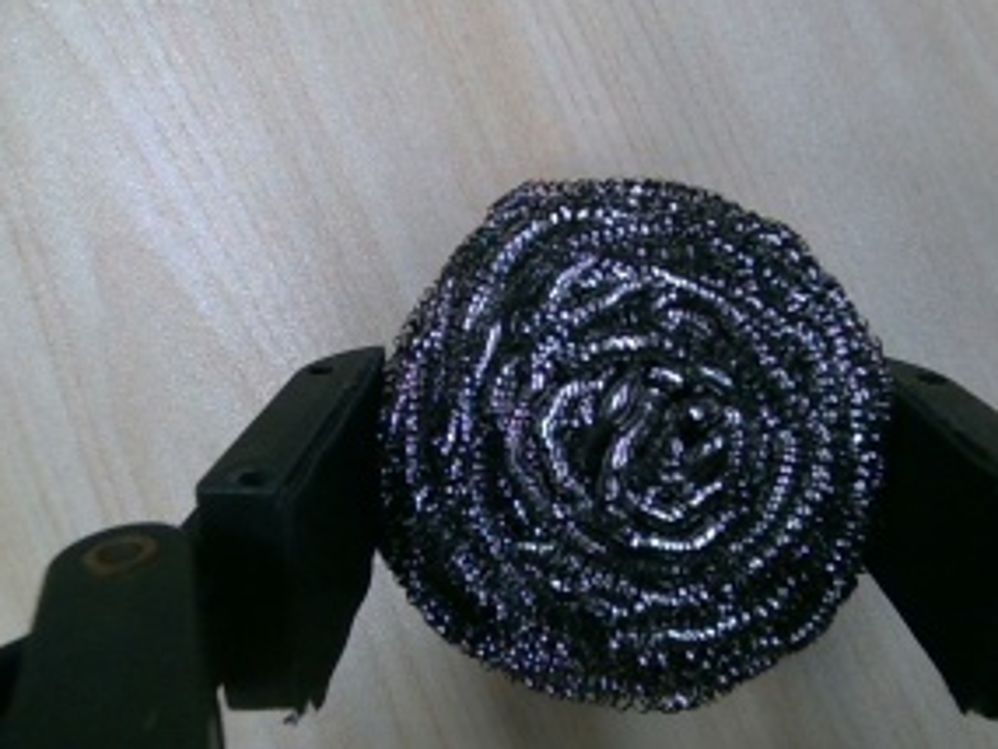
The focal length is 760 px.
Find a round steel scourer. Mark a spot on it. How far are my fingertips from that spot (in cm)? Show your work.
Where the fingertips would meet: at (598, 386), depth ~ 11.2 cm
Round steel scourer: at (639, 376), depth ~ 7.6 cm
Ahead = object depth - fingertip depth = 7.6 - 11.2 = -3.6 cm
Right of the fingertips ~ 0.1 cm
Down from the fingertips ~ -0.3 cm
Distance = sqrt(ahead**2 + right**2 + down**2) = sqrt((-3.6)**2 + 0.1**2 + (-0.3)**2) = 3.6 cm
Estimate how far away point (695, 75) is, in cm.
11.3
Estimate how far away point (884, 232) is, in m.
0.113
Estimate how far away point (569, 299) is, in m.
0.076
